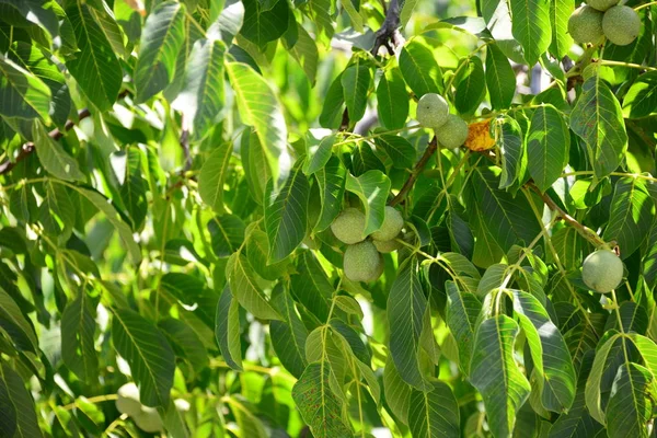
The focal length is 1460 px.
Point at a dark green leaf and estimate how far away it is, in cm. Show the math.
Pixel: (145, 355)
Opposite edges: (123, 309), (166, 404)
Apparent size = √((166 − 123)² + (404 − 309)²) = 104 px
True size ≈ 13.8 cm
Depth = focal length × true size / apparent size = 1460 × 13.8 / 104 = 193.7 cm
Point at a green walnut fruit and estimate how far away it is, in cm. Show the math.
Pixel: (602, 271)
Opposite edges: (596, 291), (608, 250)
Apparent size = √((608 − 596)² + (291 − 250)²) = 43 px
True size ≈ 4.5 cm
Depth = focal length × true size / apparent size = 1460 × 4.5 / 43 = 152.8 cm
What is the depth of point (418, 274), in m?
1.59
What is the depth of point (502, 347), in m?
1.40
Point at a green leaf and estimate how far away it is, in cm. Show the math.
Pixel: (407, 326)
Opposite edges: (404, 267), (412, 385)
Apparent size = √((412 − 404)² + (385 − 267)²) = 118 px
True size ≈ 12.6 cm
Depth = focal length × true size / apparent size = 1460 × 12.6 / 118 = 155.9 cm
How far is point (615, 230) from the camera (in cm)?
158.7
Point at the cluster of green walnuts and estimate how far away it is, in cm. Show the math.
Pixel: (366, 245)
Opposite edges: (352, 280), (387, 206)
Apparent size = √((387 − 352)² + (280 − 206)²) = 82 px
True size ≈ 8.9 cm
Depth = focal length × true size / apparent size = 1460 × 8.9 / 82 = 158.5 cm
